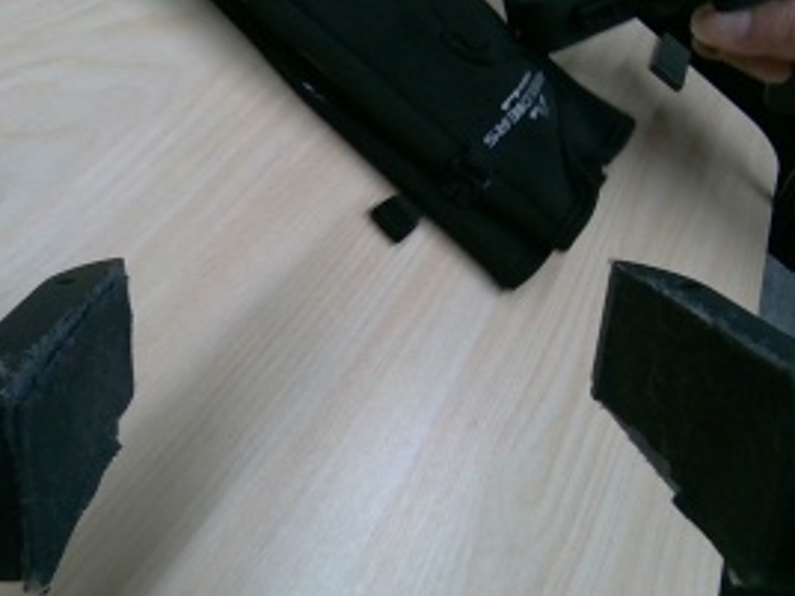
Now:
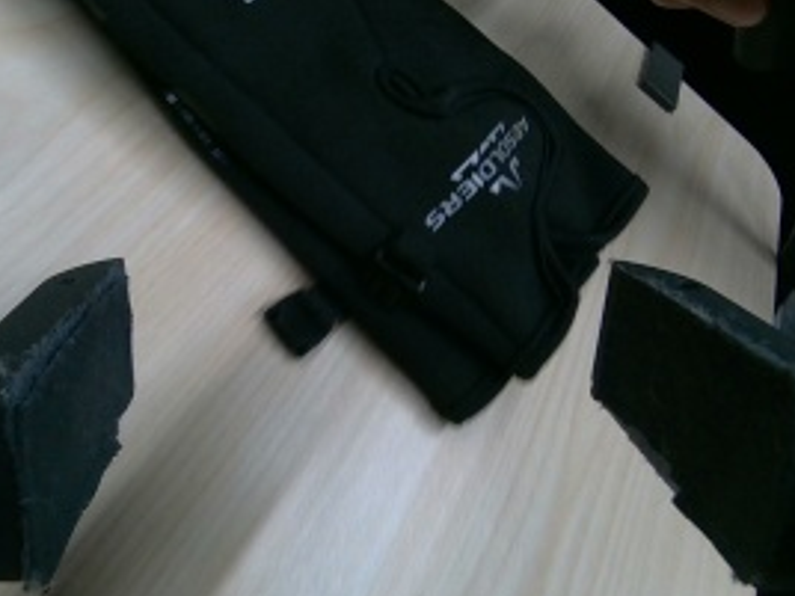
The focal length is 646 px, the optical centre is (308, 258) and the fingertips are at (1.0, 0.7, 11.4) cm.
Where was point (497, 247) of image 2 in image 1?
[537, 157]
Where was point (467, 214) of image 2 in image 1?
[514, 134]
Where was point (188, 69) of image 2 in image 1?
[307, 34]
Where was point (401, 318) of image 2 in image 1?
[468, 212]
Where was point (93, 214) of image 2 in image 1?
[237, 146]
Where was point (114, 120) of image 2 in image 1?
[245, 79]
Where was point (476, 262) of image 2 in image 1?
[522, 167]
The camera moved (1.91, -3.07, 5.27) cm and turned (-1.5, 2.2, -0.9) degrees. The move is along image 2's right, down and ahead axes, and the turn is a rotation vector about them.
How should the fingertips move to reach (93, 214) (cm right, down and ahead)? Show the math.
Same point in image 1: (237, 146)
Lens distortion: small
With the camera's turn undone = (237, 146) rotated by (1.5, -2.2, 0.9) degrees = (213, 127)
Disparity in x = 213 - 93 = 120 px
Pixels from centre = 213 - 308 = -95 px
Depth = (focal length * move right - pixels from centre * move ahead) / disparity = (646 * 1.91 - (-95) * 5.27) / 120 = (1233.86 - (-500.65)) / 120 = 1734.51 / 120 = 14.5 cm
Right of the camera = (x - centre x) * depth / focal length = (93 - 308) * 14.5 / 646 = -4.8 cm
Down from the camera = (y - centre y) * depth / focal length = (214 - 258) * 14.5 / 646 = -1.0 cm
Offset = (right, down, depth) - fingertips = (-4.8, -1.0, 14.5) - (1.0, 0.7, 11.4) = (-5.8, -1.7, 3.1) cm
Is that point where the fingertips would close? no
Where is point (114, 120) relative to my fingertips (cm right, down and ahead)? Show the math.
Same point in image 1: (245, 79)
Lens distortion: small
With the camera's turn undone = (245, 79) rotated by (1.5, -2.2, 0.9) degrees = (222, 59)
Disparity in x = 222 - 114 = 108 px
Pixels from centre = 222 - 308 = -86 px
Depth = (focal length * move right - pixels from centre * move ahead) / disparity = (646 * 1.91 - (-86) * 5.27) / 108 = (1233.86 - (-453.22)) / 108 = 1687.08 / 108 = 15.6 cm
Right of the camera = (x - centre x) * depth / focal length = (114 - 308) * 15.6 / 646 = -4.7 cm
Down from the camera = (y - centre y) * depth / focal length = (120 - 258) * 15.6 / 646 = -3.3 cm
Offset = (right, down, depth) - fingertips = (-4.7, -3.3, 15.6) - (1.0, 0.7, 11.4) = (-5.7, -4.0, 4.2) cm
Is that point where the fingertips would close? no
